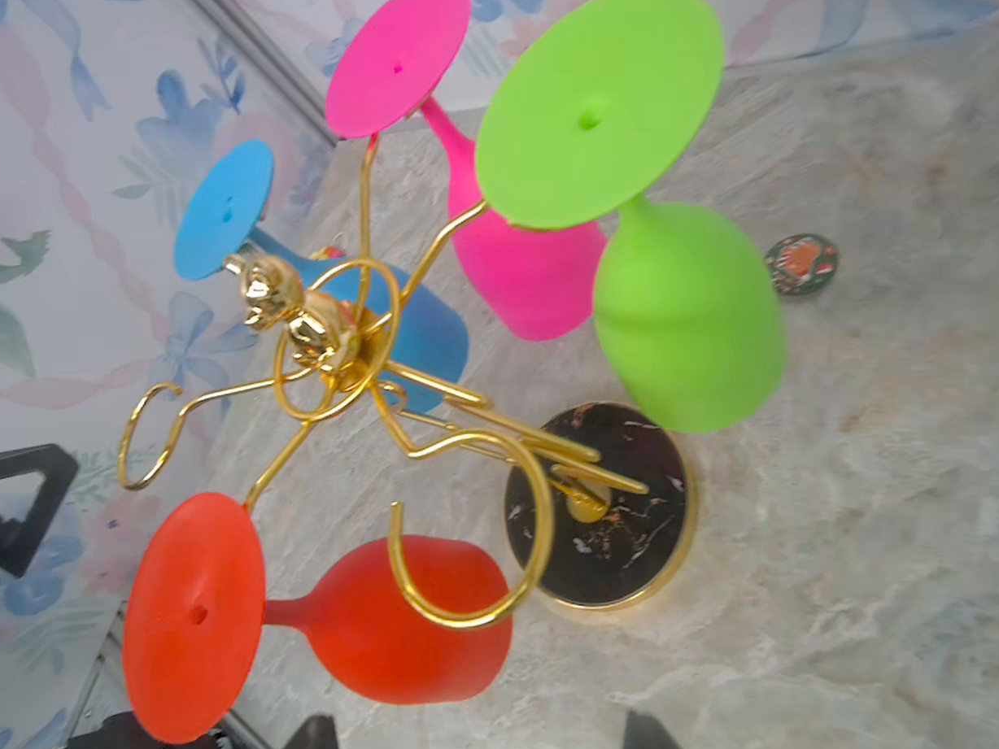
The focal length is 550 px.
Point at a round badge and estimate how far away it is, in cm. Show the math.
Position in the image: (805, 256)
Opposite edges: (796, 235), (812, 292)
Size in the image = sqrt((812 - 796)**2 + (292 - 235)**2) = 59 px
Real size ~ 4.7 cm
Distance = focal length * real size / size in the image = 550 * 4.7 / 59 = 43.8 cm
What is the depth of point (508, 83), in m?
0.188
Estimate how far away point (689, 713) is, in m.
0.373
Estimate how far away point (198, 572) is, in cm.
19.0
